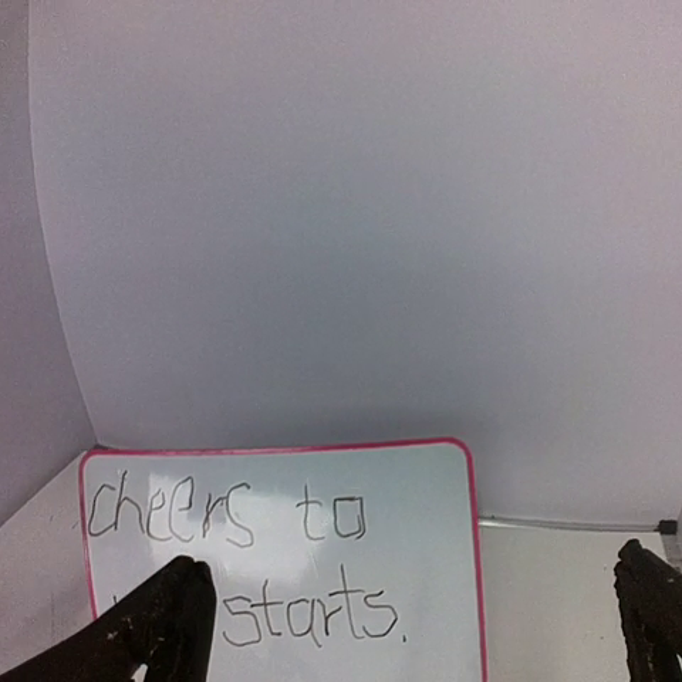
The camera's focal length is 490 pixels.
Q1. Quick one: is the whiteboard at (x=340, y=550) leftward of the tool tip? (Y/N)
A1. Y

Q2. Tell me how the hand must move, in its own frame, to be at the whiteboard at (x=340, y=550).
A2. left: 7.0 cm / down: 29.8 cm / forward: 25.0 cm

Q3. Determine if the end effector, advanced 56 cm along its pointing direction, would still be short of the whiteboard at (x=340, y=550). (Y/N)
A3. N

